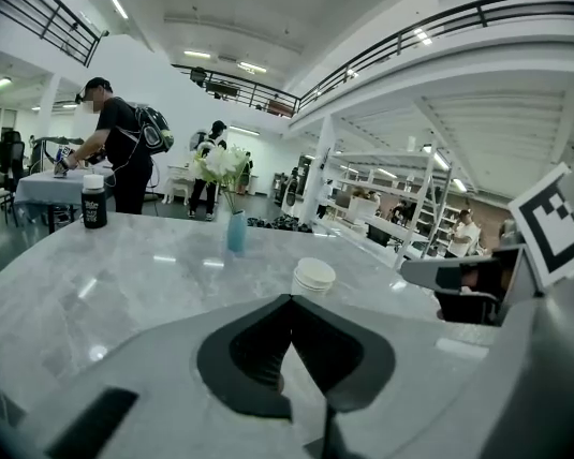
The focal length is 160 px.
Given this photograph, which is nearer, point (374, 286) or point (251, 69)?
point (374, 286)

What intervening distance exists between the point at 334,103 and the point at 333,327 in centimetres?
357.8

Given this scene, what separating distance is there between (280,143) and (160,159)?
3.76 m

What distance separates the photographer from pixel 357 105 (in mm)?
2102

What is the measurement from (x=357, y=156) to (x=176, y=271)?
8.669ft

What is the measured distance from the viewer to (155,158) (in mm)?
2412

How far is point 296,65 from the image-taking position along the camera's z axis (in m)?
3.57

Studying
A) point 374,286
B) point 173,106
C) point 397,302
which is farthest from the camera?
point 173,106

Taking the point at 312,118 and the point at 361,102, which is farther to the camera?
the point at 312,118

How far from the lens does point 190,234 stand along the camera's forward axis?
0.51 meters

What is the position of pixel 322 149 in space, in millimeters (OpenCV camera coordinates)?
(674, -1526, 2833)

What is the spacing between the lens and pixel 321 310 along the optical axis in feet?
0.28

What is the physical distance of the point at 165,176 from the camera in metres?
2.62

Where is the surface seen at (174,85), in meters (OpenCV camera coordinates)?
(-2.275, -2.789, 2.113)

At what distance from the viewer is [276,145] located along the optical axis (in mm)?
5064

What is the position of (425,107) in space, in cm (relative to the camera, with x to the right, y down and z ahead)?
(193.5, -166.8, 145.4)

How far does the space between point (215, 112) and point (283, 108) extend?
2.53 m

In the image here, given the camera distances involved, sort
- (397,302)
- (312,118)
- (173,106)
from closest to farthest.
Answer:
(397,302) < (173,106) < (312,118)

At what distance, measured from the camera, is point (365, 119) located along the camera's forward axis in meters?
2.79

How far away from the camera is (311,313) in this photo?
8.4cm

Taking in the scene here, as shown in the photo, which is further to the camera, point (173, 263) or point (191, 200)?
point (191, 200)

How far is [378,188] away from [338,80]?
2968mm

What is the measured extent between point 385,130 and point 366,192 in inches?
86.33
